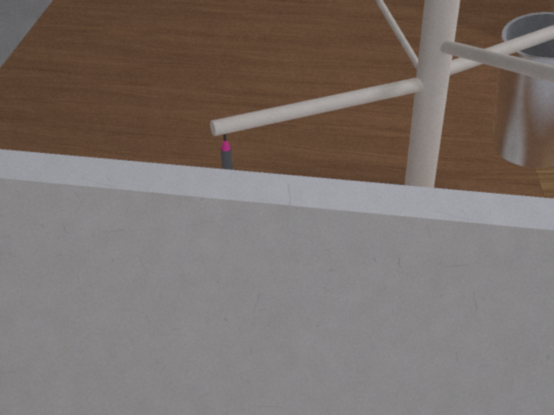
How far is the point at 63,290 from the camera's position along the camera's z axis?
40.7 centimetres

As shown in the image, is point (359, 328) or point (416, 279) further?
point (359, 328)

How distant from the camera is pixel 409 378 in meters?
0.41

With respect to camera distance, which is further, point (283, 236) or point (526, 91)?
point (526, 91)

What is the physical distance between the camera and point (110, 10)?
1092 mm

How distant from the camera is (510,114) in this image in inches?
26.48

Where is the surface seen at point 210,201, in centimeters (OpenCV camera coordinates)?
(-2.9, -0.3, 34.9)

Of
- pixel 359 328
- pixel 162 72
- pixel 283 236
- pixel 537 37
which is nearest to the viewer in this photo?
pixel 283 236

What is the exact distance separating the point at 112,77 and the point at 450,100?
1.307ft

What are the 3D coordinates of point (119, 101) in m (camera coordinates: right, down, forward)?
(-0.182, -0.122, 0.929)

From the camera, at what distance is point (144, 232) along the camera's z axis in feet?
1.21

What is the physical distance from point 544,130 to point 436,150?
98 mm

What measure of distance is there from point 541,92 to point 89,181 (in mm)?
415

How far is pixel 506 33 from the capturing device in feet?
2.17

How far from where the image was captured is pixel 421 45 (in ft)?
1.92

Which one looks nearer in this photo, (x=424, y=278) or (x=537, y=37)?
(x=424, y=278)

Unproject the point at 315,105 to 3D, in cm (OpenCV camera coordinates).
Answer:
(2.7, -7.2, 57.2)

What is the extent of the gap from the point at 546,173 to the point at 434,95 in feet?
0.87

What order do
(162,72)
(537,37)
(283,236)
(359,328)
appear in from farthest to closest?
(162,72) > (537,37) > (359,328) > (283,236)

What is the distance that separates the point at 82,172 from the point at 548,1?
2.918 feet

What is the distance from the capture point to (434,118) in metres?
0.62

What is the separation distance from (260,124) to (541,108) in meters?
0.24

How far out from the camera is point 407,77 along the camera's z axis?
953mm
